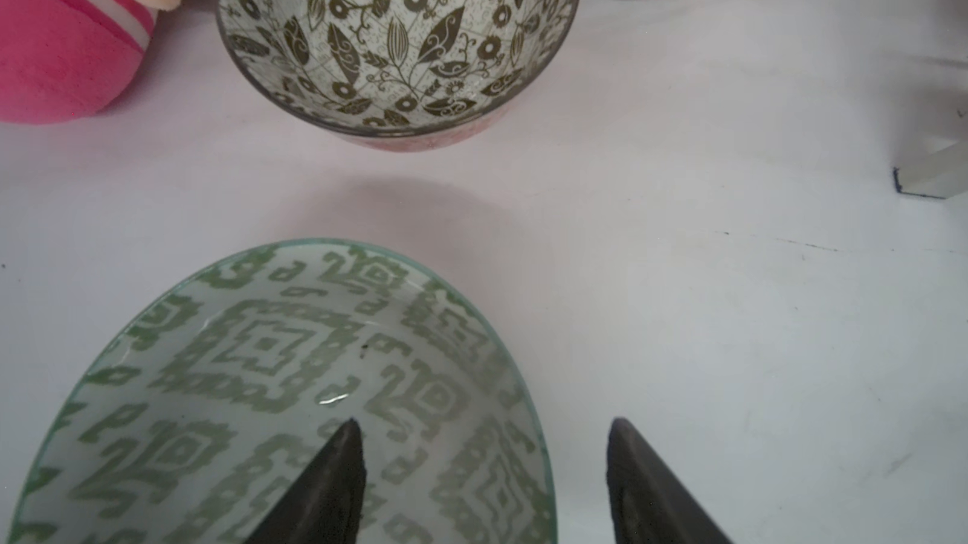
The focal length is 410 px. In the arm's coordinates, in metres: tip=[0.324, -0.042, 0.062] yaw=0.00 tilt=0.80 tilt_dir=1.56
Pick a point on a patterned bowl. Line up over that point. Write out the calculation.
Patterned bowl: pixel (434, 395)
Spot straight below the gripper: (482, 418)
Gap right in the image ≈ -0.017 m
Gap up in the image ≈ 0.008 m
Image right, in the arm's axes = (cos(yaw), sin(yaw)) = (cos(0.00), sin(0.00)) = (1.000, 0.000)
Image up, in the arm's axes = (-sin(yaw), cos(yaw)) = (0.000, 1.000)
Move = gap right * image right + gap up * image up = -0.017 * (1.000, 0.000) + 0.008 * (0.000, 1.000) = (-0.017, 0.008) m
Target = tip + move = (0.324, -0.042) + (-0.017, 0.008) = (0.307, -0.034) m
Distance to move = sqrt((-0.017)^2 + 0.008^2) = 0.019 m
Lined up to begin with (within 0.02 m)? 0.019 < 0.02, so yes
